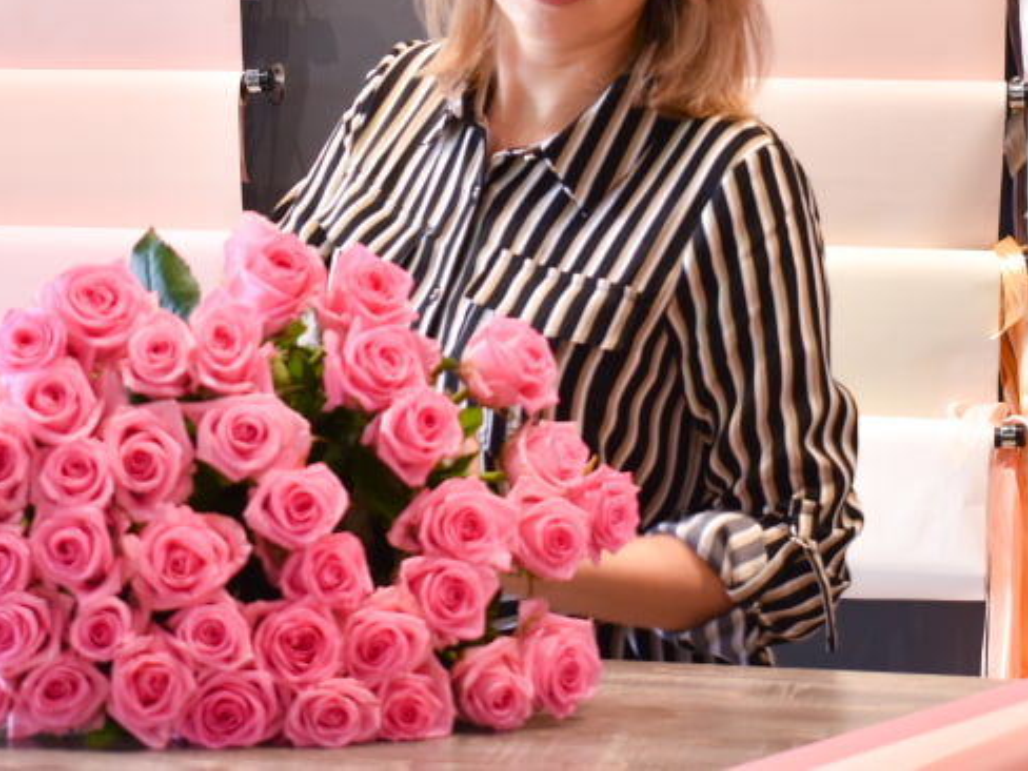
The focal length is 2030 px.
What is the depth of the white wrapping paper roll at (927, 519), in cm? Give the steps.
Edges: (918, 418), (918, 601)
Actual size ≈ 22.9 cm
Size in pixels = 601 − 418 = 183 px
Distance = focal length × actual size / size in pixels = 2030 × 22.9 / 183 = 254.0 cm
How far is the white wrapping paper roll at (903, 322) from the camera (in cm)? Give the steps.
Edges: (831, 327), (998, 328)
Actual size ≈ 21.2 cm
Size in pixels = √((998 − 831)² + (328 − 327)²) = 167 px
Distance = focal length × actual size / size in pixels = 2030 × 21.2 / 167 = 257.7 cm
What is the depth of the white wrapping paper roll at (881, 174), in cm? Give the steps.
Edges: (758, 115), (1005, 115)
Actual size ≈ 31.6 cm
Size in pixels = 1005 − 758 = 247 px
Distance = focal length × actual size / size in pixels = 2030 × 31.6 / 247 = 259.7 cm
